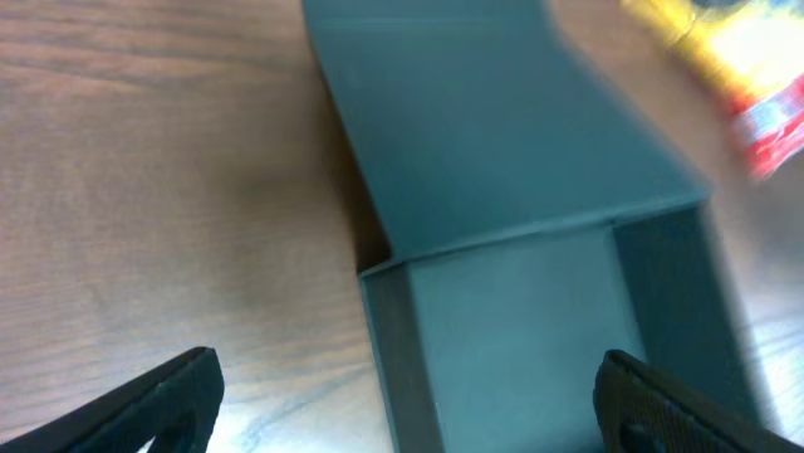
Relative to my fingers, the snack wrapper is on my right.
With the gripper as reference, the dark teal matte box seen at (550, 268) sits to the right.
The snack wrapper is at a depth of 33.2 centimeters.
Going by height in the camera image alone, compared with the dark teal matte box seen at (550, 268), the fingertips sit lower.
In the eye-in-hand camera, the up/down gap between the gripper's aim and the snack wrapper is 6.4 centimeters up.
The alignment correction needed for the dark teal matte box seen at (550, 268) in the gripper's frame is 10.5 centimeters right and 8.4 centimeters down.
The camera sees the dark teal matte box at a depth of 29.3 centimeters.
